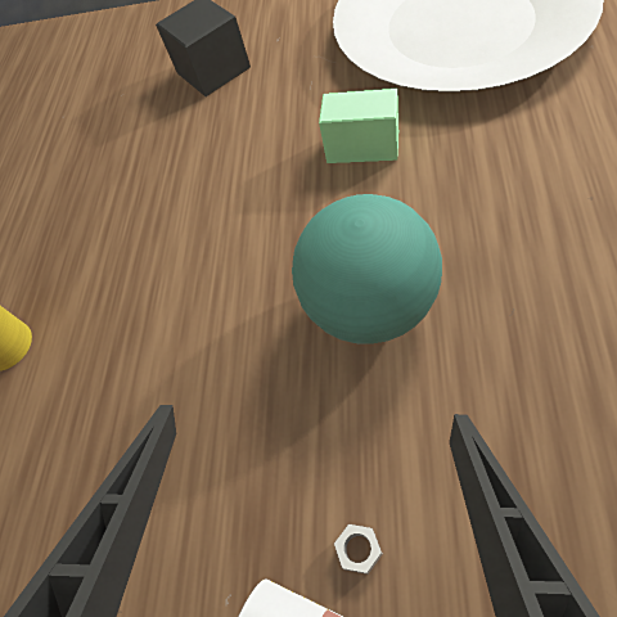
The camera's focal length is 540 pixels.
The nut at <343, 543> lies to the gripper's right.
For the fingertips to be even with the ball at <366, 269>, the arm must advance 90 mm.
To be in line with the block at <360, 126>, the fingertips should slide 22 mm right.
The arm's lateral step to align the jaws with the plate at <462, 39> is 92 mm right.
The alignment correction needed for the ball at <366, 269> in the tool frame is 19 mm right and 1 mm up.
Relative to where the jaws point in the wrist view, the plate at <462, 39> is 76 mm up.
